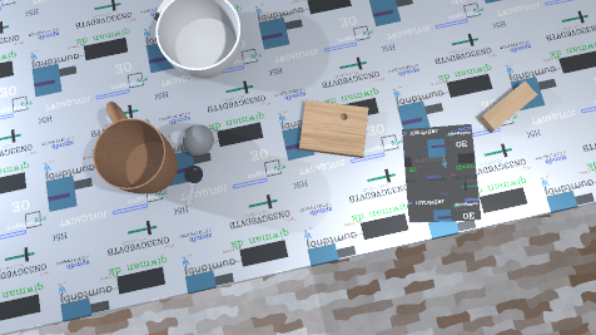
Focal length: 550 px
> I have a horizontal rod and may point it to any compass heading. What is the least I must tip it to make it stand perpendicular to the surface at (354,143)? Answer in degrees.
90
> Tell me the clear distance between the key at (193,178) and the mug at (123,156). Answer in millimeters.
11
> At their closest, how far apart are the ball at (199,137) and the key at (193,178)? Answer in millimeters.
16
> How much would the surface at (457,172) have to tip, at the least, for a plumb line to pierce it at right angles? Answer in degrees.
12
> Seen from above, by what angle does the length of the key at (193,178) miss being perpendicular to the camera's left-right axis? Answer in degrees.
9
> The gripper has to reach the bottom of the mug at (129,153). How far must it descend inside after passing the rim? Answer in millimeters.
95
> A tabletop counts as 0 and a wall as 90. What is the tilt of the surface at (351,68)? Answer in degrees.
0
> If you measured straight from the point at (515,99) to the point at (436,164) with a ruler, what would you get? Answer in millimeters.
136
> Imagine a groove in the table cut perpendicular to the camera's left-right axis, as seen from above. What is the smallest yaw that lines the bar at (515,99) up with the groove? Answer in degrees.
53
